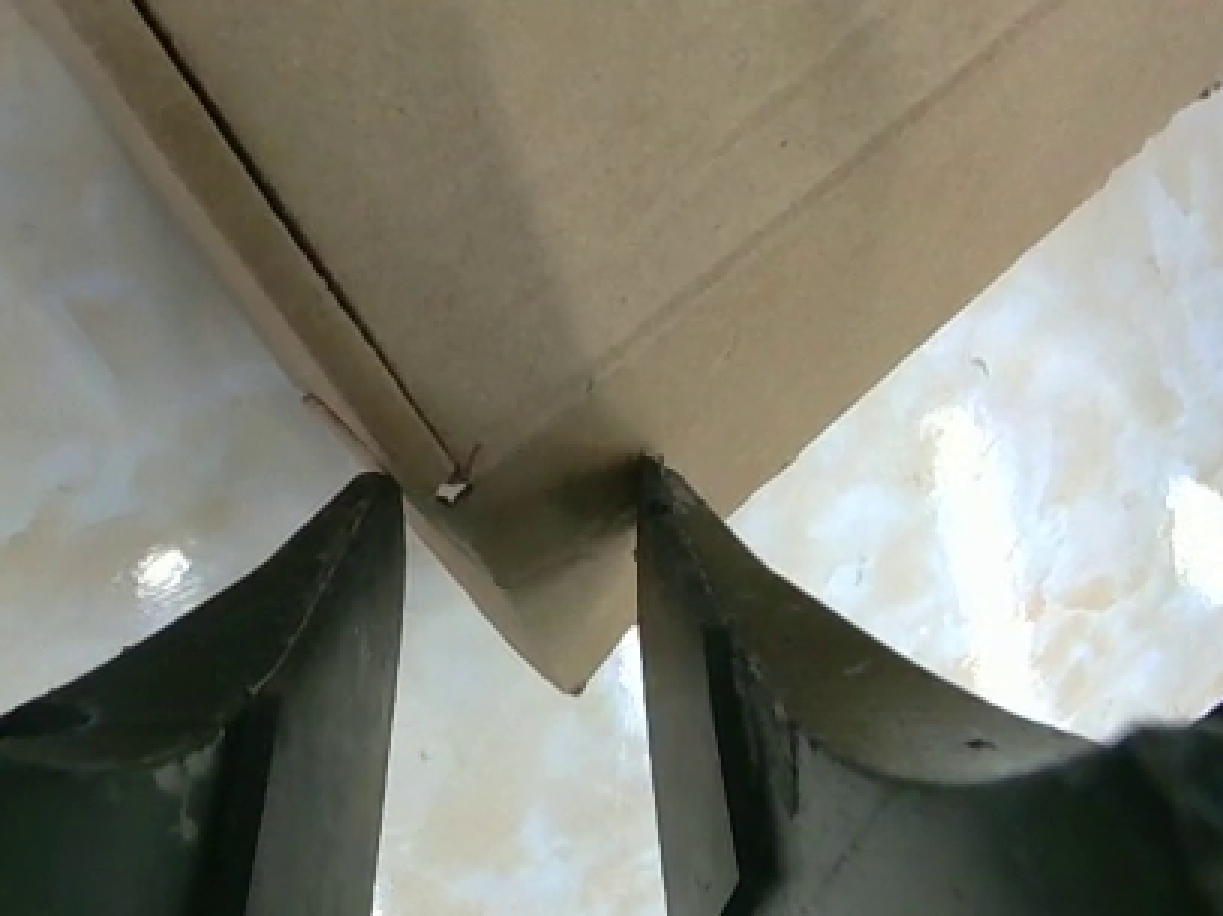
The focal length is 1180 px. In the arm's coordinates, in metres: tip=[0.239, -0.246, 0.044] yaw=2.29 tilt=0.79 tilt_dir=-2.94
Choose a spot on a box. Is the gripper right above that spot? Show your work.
Box: at (602, 22)
Spot straight below the gripper: (515, 498)
Gap right in the picture ≈ -0.001 m
Gap up in the picture ≈ 0.057 m
Picture right, in the arm's axes = (cos(yaw), sin(yaw)) = (cos(2.29), sin(2.29)) = (-0.659, 0.752)
Picture up, in the arm's axes = (-sin(yaw), cos(yaw)) = (-0.752, -0.659)
Move = gap right * picture right + gap up * picture up = -0.001 * (-0.659, 0.752) + 0.057 * (-0.752, -0.659) = (-0.042, -0.038) m
Target = tip + move = (0.239, -0.246) + (-0.042, -0.038) = (0.197, -0.284) m
Distance to move = sqrt((-0.042)^2 + (-0.038)^2) = 0.057 m
Lined up (within 0.02 m)? 0.057 >= 0.02, so no
